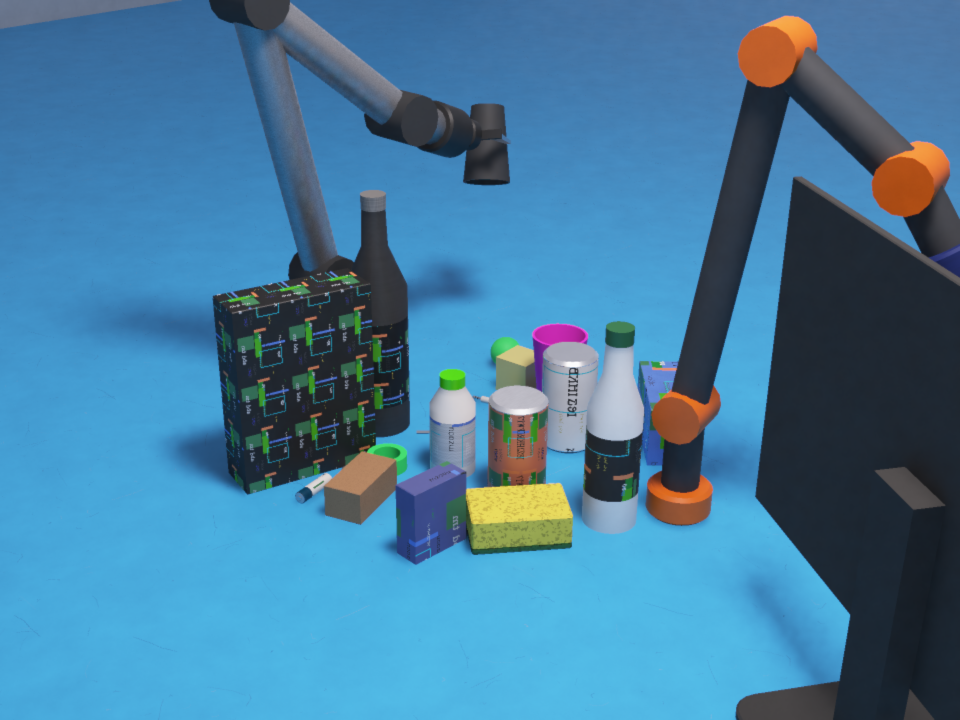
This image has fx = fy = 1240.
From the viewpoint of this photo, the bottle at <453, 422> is 141 cm away.
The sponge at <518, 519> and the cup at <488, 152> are 60 cm apart.
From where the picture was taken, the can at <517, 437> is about 135 cm away.
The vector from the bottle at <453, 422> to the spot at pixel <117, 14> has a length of 327 cm.
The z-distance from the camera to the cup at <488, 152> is 169 cm.
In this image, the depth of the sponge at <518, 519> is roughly 129 cm.
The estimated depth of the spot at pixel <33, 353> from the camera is 174 cm.
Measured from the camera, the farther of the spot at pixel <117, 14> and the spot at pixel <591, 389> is the spot at pixel <117, 14>.
